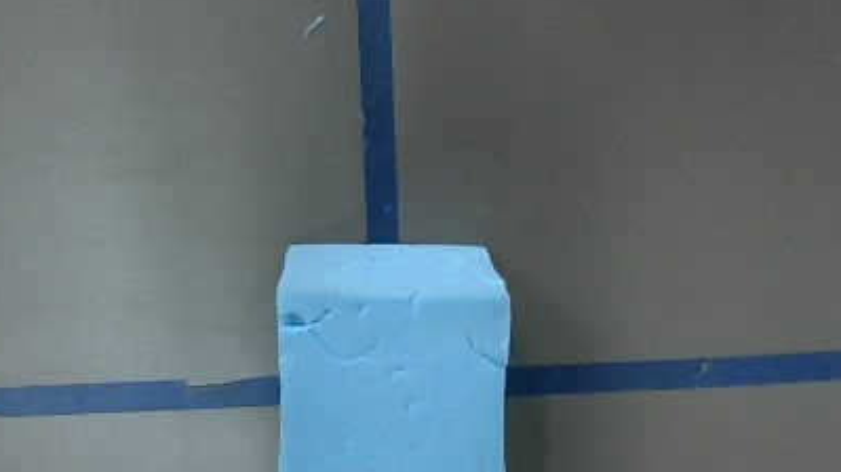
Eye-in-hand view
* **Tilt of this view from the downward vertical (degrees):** 12
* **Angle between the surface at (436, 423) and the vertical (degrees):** 89
